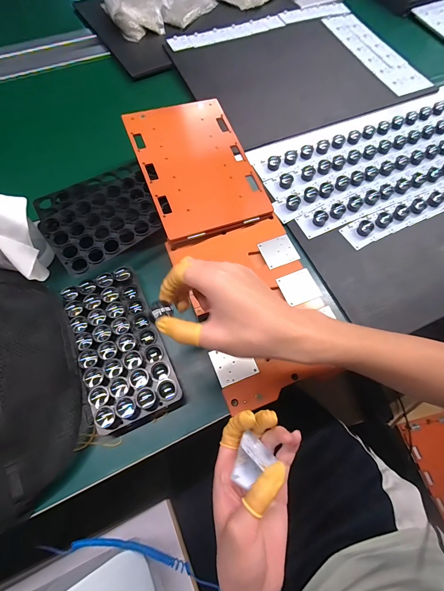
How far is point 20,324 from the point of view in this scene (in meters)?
0.37

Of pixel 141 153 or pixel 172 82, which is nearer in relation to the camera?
pixel 141 153

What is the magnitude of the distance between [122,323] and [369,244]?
0.38 m

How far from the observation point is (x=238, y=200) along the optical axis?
0.43 meters

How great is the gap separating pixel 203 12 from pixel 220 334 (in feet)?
2.83

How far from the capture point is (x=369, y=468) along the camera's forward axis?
500 mm

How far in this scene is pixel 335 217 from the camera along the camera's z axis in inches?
18.69

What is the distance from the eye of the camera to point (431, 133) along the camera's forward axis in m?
0.55

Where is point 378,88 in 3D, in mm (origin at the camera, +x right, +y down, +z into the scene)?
(322, -426, 611)

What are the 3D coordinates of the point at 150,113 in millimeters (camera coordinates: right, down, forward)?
(-113, -287, 469)

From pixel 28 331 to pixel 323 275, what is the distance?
1.322ft

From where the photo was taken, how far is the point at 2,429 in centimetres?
32.3

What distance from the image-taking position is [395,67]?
64.7 cm

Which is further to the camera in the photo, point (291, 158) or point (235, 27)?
point (235, 27)

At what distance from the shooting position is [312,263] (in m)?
0.45

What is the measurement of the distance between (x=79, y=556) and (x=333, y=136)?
0.83m

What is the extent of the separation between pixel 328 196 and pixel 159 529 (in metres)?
0.61

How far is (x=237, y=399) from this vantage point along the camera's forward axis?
0.34 meters

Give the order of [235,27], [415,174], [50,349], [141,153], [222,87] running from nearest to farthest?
[50,349] → [141,153] → [415,174] → [222,87] → [235,27]

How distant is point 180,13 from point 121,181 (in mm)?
567

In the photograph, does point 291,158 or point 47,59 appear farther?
point 47,59

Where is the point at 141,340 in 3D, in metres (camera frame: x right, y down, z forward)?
(-0.102, 0.056, 0.375)

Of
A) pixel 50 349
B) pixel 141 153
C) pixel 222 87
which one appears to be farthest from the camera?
pixel 222 87
